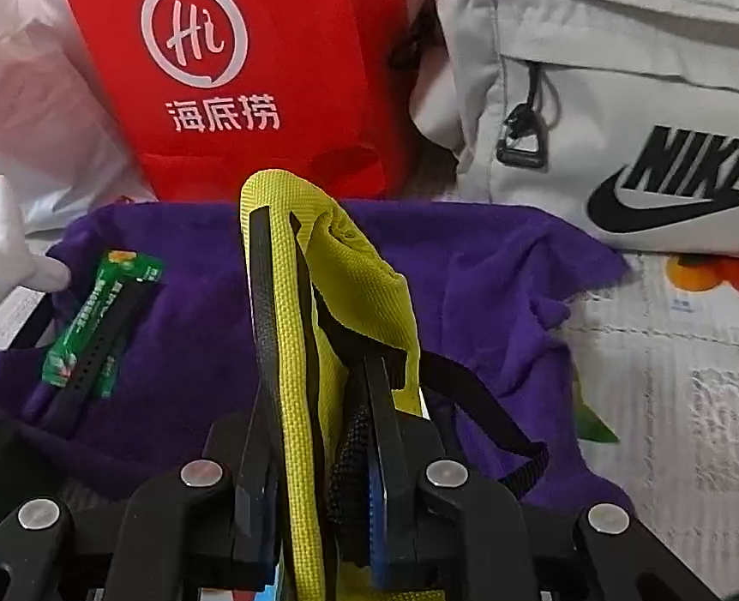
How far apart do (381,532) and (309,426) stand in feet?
0.072

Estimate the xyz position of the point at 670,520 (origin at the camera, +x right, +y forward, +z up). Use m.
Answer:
(0.146, 0.210, -0.110)

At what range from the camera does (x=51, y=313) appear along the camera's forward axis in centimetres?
33.1

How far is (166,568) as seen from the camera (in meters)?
0.057

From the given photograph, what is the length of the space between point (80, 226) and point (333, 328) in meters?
0.347

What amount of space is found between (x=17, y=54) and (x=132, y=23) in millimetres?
126

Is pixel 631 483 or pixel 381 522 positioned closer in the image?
pixel 381 522

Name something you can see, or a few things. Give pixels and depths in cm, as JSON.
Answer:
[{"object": "yellow pouch", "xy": [339, 332], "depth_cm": 11.2}]

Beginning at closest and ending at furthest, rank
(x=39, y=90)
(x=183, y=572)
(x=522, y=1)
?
(x=183, y=572) < (x=522, y=1) < (x=39, y=90)

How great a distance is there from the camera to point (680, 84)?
244 mm

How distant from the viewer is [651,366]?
0.270m

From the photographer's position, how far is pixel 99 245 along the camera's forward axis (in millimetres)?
372

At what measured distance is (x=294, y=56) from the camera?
0.301m

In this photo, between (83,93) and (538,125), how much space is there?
0.377 meters

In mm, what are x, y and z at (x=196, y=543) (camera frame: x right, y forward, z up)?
(-24, 67, -35)

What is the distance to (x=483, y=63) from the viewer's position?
0.963ft

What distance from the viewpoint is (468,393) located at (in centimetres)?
15.6

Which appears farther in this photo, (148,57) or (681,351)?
(148,57)
